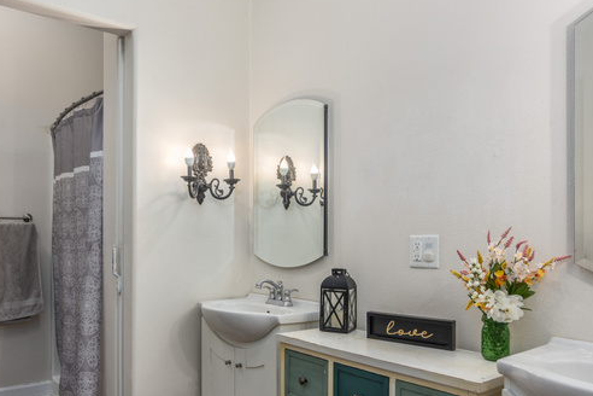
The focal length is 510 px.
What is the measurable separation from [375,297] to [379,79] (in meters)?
0.90

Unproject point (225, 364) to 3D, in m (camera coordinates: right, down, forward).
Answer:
(-0.33, 0.77, 2.24)

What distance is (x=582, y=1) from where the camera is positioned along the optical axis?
1.65m

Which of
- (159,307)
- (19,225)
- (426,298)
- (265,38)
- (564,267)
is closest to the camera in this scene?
(564,267)

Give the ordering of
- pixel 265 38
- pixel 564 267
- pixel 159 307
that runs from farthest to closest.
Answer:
pixel 265 38, pixel 159 307, pixel 564 267

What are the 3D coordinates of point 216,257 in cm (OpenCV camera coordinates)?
(-42, 31, 254)

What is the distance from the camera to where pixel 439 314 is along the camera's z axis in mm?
1883

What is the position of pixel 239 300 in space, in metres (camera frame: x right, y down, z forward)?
(-0.30, 0.53, 2.55)

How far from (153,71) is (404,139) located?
120 cm

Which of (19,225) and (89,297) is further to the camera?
(19,225)

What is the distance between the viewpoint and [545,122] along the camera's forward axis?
1.68 meters

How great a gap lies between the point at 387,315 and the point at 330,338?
0.74 feet

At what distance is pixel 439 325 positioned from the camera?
5.67ft

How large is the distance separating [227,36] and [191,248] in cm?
113

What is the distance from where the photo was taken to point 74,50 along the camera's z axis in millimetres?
3571

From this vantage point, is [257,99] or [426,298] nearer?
[426,298]

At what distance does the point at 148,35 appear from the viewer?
2.38 meters

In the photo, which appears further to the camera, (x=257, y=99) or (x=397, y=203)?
(x=257, y=99)

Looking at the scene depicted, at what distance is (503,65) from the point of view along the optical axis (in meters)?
1.79

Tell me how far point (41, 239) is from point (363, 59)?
2.55 meters

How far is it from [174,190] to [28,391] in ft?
6.76

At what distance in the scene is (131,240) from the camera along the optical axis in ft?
7.45

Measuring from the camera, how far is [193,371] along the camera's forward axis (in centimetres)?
242
